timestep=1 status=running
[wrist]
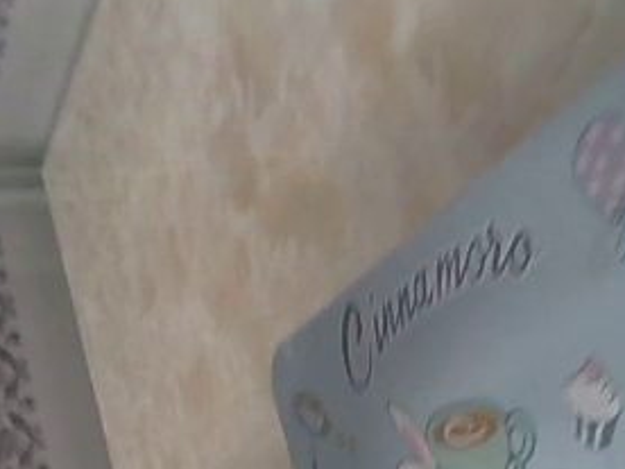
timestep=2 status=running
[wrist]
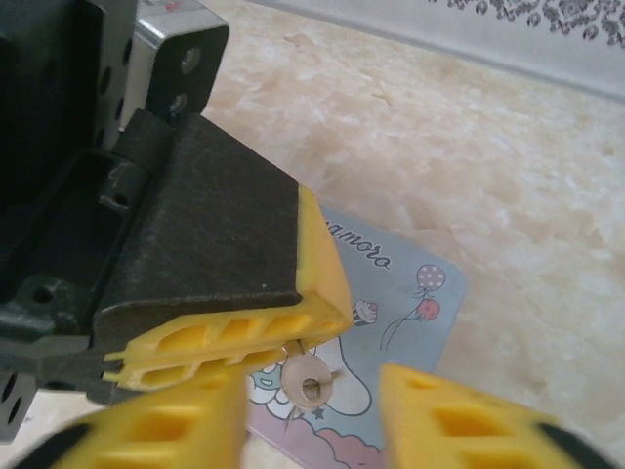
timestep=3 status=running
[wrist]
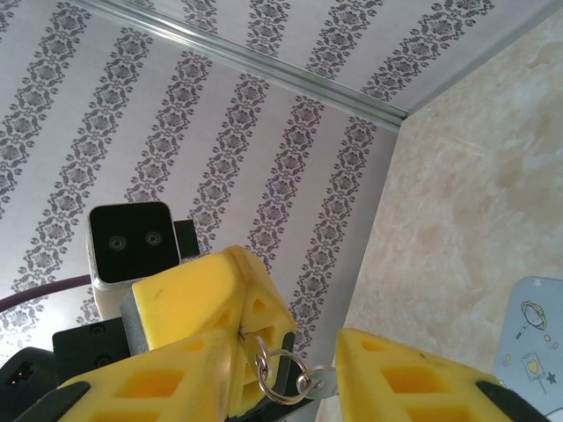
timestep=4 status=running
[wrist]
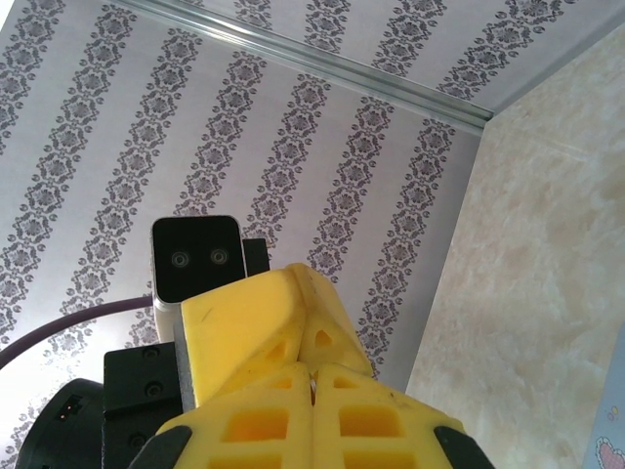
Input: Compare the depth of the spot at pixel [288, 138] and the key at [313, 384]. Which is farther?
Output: The spot at pixel [288, 138].
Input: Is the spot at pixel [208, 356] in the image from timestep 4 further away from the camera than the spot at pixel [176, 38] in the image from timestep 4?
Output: Nope.
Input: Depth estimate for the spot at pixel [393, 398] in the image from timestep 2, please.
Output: 0.079 meters.
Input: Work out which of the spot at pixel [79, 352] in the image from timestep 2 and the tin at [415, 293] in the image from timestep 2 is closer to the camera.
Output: The spot at pixel [79, 352] in the image from timestep 2.
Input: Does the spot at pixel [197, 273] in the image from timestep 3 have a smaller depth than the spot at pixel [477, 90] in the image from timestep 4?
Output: Yep.
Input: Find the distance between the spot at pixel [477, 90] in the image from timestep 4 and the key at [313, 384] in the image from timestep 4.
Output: 0.754 meters.
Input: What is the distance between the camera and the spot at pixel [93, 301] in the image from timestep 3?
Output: 0.687 meters.
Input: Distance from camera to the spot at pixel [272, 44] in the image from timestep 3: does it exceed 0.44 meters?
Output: Yep.
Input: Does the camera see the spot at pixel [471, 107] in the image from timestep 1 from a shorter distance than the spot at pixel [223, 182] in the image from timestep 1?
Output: Yep.
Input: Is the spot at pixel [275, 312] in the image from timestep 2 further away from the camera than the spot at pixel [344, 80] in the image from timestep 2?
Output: Nope.
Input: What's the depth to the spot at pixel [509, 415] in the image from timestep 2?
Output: 0.066 meters.
